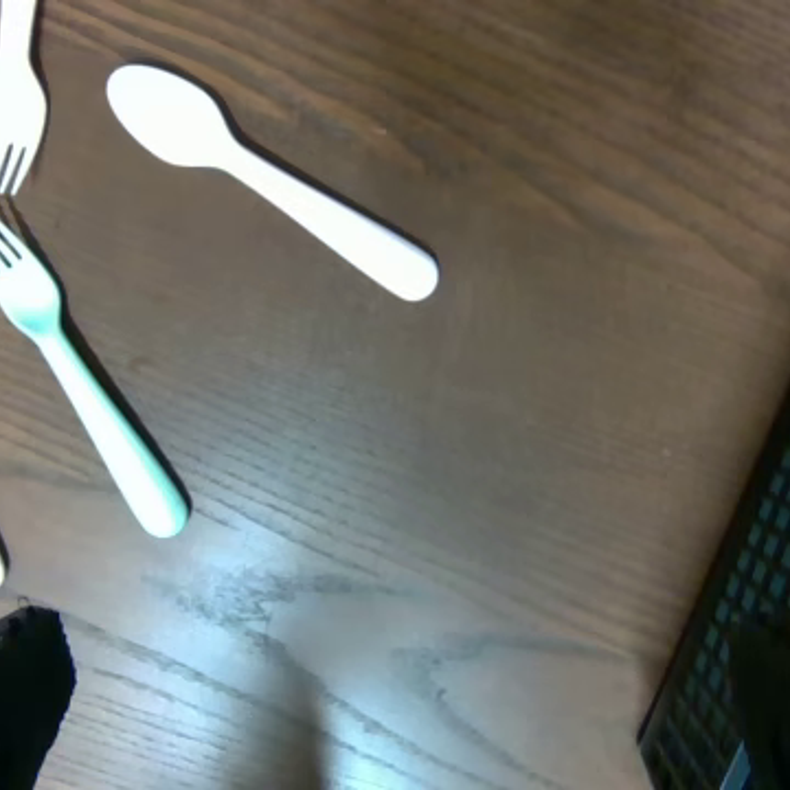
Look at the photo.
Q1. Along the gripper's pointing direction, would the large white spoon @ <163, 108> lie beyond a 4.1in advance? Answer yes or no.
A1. yes

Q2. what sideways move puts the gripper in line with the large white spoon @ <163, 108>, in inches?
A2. 3.8in to the left

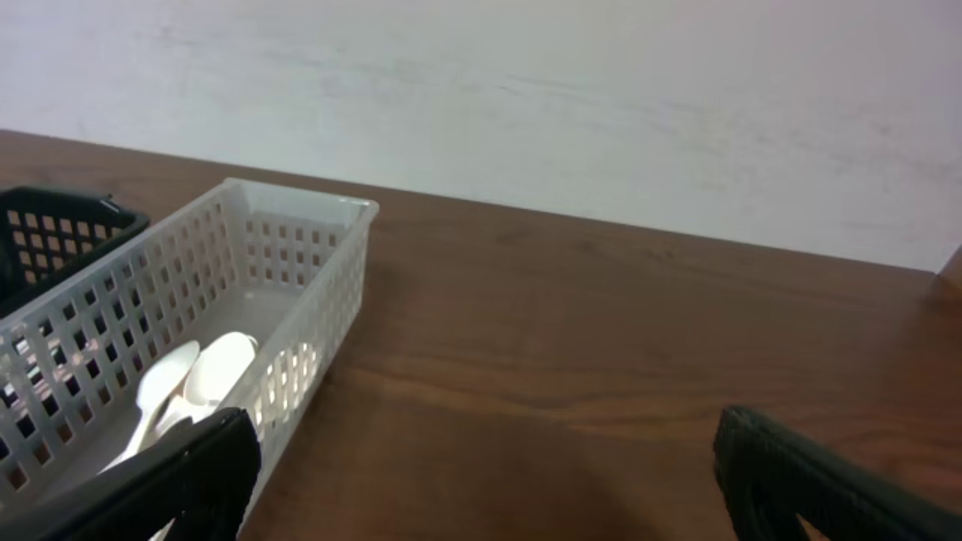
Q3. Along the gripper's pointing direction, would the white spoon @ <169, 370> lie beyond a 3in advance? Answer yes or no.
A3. yes

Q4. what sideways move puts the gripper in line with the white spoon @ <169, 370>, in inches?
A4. 7.4in to the left

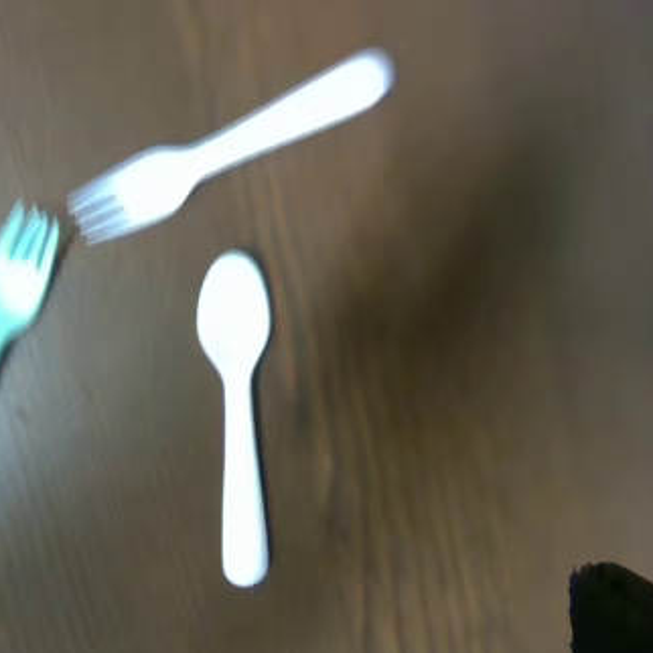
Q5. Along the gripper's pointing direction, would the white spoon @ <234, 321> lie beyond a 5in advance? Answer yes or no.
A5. yes

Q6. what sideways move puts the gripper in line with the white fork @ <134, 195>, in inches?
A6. 2.2in to the left

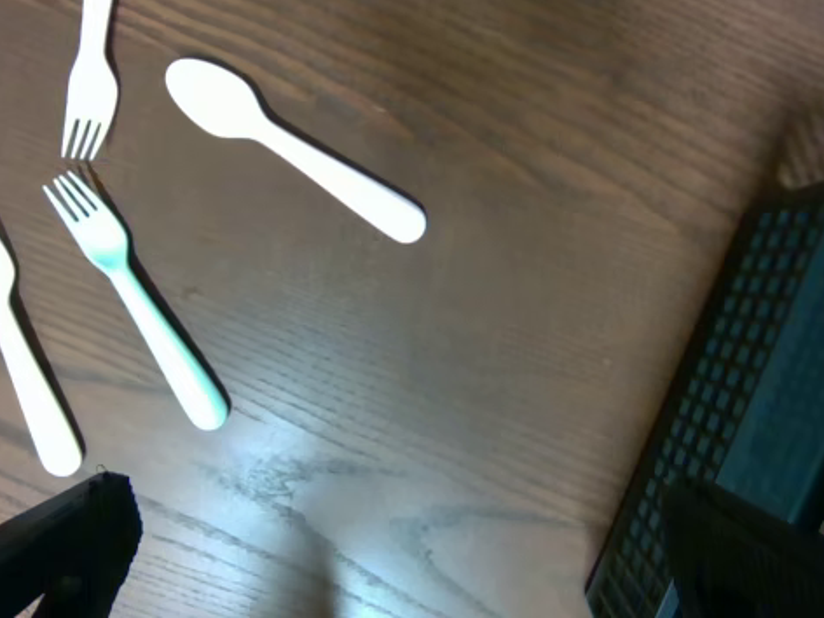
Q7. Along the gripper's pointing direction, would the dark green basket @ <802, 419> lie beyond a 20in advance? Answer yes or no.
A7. no

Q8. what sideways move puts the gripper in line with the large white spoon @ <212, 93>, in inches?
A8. 3.9in to the left

